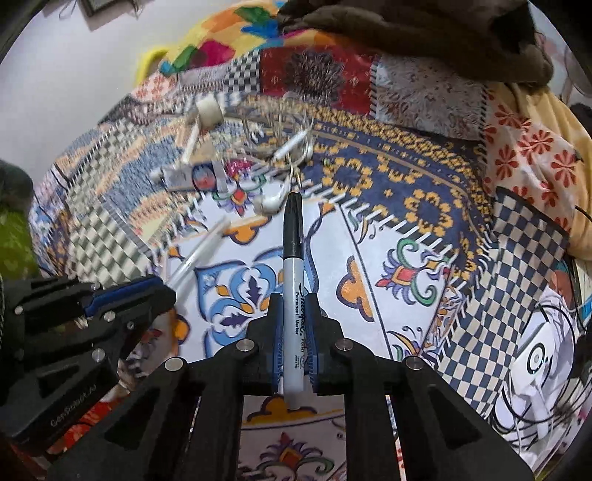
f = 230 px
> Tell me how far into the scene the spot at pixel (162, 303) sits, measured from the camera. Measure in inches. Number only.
4.8
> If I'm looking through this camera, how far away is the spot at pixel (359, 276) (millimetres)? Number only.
140
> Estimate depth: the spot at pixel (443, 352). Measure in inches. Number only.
5.9
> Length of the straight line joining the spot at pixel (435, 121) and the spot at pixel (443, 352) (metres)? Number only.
0.257
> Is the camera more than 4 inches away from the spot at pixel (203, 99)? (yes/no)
yes
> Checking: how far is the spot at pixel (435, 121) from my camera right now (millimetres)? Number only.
208
